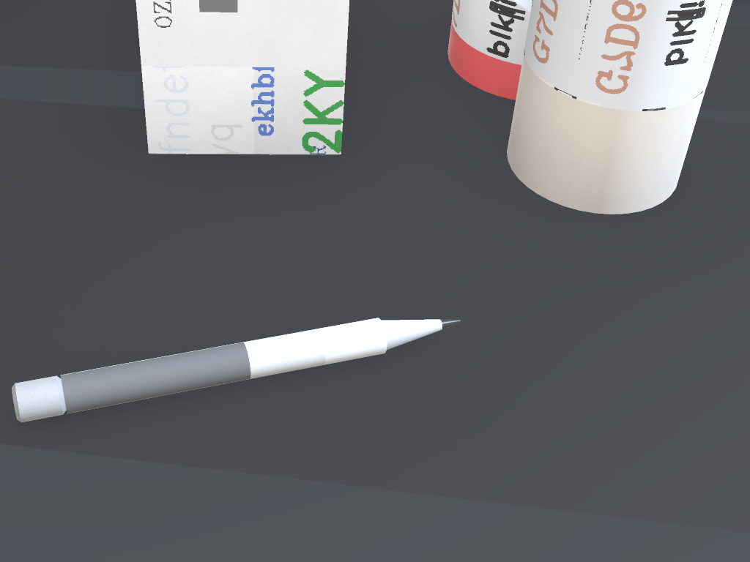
the pen @ 214,366 distance from lens: 0.291 metres
the pen @ 214,366 longest dimension: 0.121 metres
